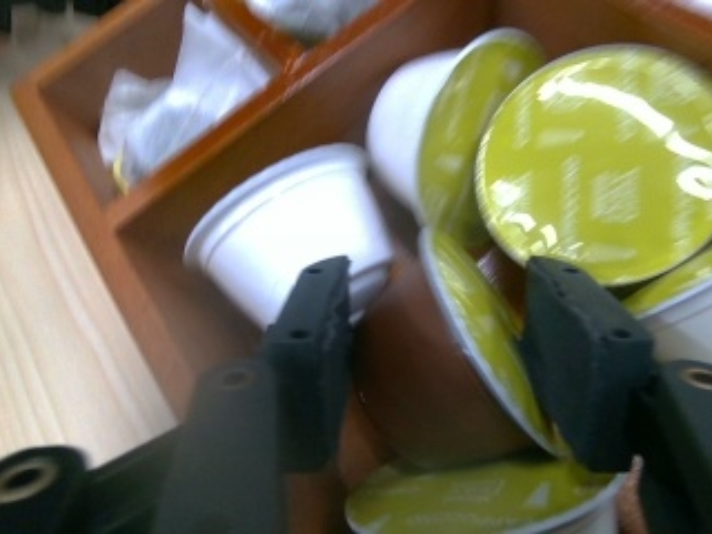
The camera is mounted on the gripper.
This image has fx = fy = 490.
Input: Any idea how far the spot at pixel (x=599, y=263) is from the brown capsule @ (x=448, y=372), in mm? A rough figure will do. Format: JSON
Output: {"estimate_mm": 44}
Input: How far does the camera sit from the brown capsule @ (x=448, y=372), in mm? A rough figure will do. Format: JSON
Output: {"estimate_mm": 80}
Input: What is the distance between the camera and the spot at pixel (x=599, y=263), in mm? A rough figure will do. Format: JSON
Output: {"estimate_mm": 98}
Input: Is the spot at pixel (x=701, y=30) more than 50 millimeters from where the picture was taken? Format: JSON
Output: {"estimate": true}
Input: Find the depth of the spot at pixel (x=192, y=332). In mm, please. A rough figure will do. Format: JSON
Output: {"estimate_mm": 110}
